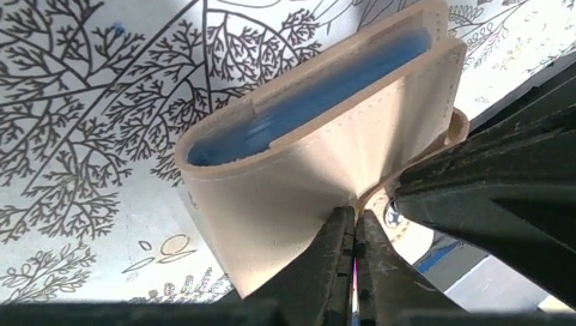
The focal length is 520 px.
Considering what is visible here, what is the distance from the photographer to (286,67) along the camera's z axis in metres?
0.118

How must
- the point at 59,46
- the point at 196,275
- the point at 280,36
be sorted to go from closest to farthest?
the point at 59,46, the point at 280,36, the point at 196,275

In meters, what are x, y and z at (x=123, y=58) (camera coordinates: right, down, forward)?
(-0.028, -0.019, 0.095)

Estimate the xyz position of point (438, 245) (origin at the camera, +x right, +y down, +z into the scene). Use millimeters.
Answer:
(76, 41, 251)

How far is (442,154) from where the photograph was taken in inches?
5.38

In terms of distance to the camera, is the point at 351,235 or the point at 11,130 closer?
the point at 11,130

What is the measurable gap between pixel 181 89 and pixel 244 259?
5.1 centimetres

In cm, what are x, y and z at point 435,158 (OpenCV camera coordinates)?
(4.1, -0.1, 13.8)

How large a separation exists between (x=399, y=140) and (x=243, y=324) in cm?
11.0

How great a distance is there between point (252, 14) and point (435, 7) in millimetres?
52

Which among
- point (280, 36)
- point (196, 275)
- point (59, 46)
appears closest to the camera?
point (59, 46)

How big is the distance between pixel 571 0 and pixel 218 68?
139 mm

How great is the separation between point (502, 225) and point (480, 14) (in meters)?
0.064

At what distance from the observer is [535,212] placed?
0.372 ft

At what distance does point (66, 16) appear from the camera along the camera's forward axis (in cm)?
8.5

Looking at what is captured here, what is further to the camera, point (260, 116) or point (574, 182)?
point (260, 116)

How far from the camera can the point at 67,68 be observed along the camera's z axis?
0.298ft

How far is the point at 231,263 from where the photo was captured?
136 mm

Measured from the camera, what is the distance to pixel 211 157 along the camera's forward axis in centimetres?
11.4

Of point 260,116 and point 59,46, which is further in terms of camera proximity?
point 260,116

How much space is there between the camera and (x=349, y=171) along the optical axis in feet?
0.438

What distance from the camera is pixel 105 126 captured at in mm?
102

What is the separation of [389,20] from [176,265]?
8.5cm
